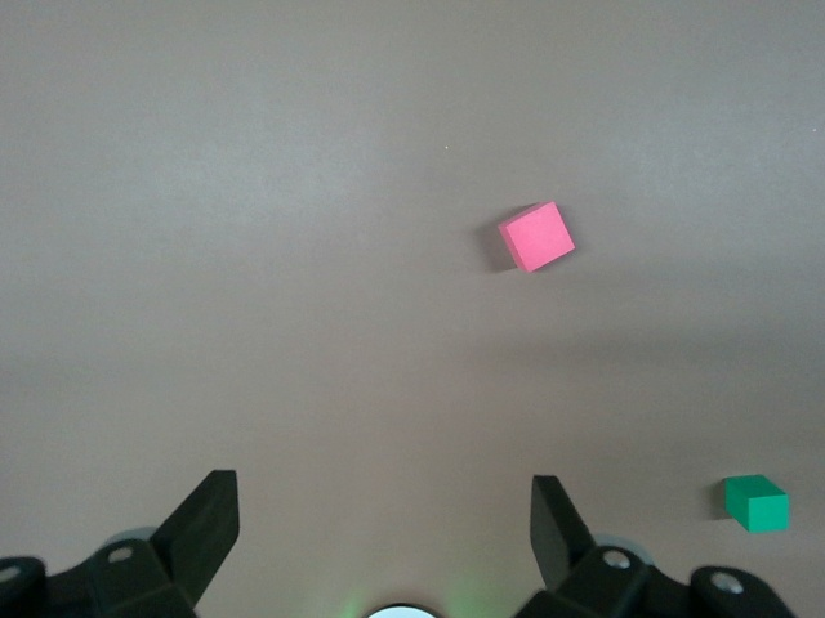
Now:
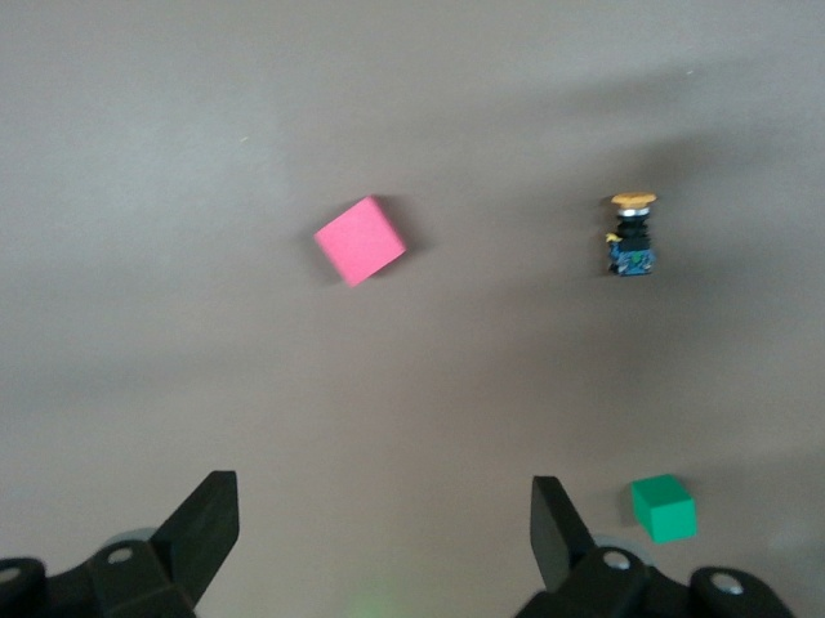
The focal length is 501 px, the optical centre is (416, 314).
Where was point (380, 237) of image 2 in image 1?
[557, 235]
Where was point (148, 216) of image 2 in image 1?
[358, 201]
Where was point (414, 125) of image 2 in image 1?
[584, 151]
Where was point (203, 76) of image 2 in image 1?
[424, 96]
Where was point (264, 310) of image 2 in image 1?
[437, 289]
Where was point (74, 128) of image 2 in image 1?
[315, 125]
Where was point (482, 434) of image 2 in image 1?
[601, 418]
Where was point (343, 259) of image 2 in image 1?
[524, 249]
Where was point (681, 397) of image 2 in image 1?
[778, 405]
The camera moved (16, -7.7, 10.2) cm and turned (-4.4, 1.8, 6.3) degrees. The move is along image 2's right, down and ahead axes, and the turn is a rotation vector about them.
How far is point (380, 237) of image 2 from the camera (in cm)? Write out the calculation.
Same point in image 1: (557, 235)
Lens distortion: small
With the camera's turn undone = (557, 235) rotated by (4.4, -1.8, -6.3) degrees = (531, 182)
Parallax in x = 531 - 380 = 151 px
Pixels from centre = 531 - 416 = 115 px
Depth = (focal length · move right - pixels from centre · move ahead) / parallax = (501 · 16 - 115 · 10.2) / 151 = (8016 - 1173) / 151 = 6843 / 151 = 45.3 cm
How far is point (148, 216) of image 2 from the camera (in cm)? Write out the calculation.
Same point in image 1: (358, 201)
Lens distortion: small
With the camera's turn undone = (358, 201) rotated by (4.4, -1.8, -6.3) degrees = (326, 167)
Parallax in x = 326 - 148 = 178 px
Pixels from centre = 326 - 416 = -90 px
Depth = (focal length · move right - pixels from centre · move ahead) / parallax = (501 · 16 - (-90) · 10.2) / 178 = (8016 - (-918)) / 178 = 8934 / 178 = 50.2 cm
